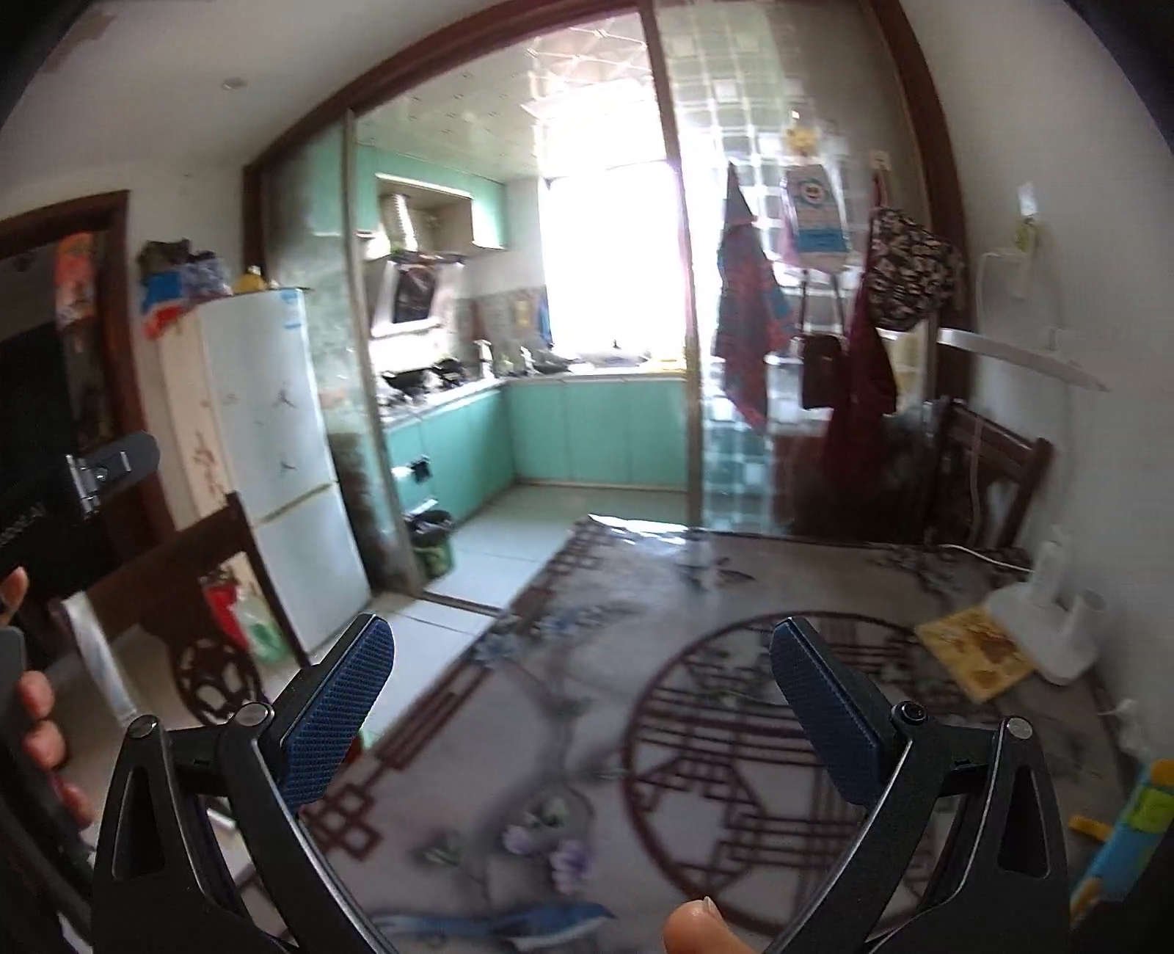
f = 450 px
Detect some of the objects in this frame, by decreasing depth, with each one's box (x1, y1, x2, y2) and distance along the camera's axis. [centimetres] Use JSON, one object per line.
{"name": "black trash can", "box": [407, 509, 454, 580], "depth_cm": 206.4}
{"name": "white refrigerator", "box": [159, 289, 371, 652], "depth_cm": 128.7}
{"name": "brown handbag", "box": [799, 272, 845, 409], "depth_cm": 95.9}
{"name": "patterned black bag", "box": [864, 206, 962, 332], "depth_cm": 68.4}

